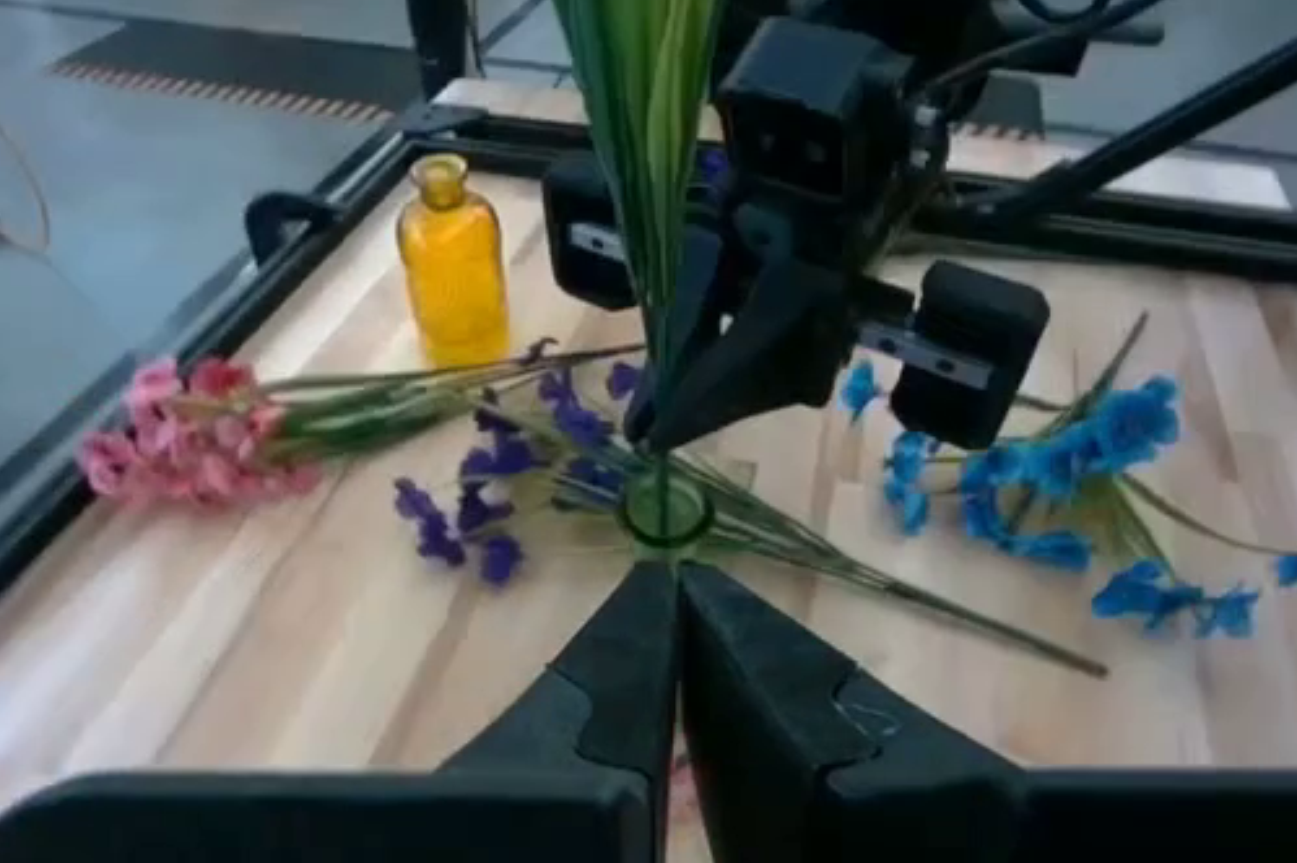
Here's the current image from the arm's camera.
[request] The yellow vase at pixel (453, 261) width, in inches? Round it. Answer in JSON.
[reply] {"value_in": 2}
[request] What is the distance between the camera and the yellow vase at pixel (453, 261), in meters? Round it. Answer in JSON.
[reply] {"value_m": 0.51}
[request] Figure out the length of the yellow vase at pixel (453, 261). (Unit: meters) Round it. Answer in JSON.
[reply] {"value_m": 0.13}
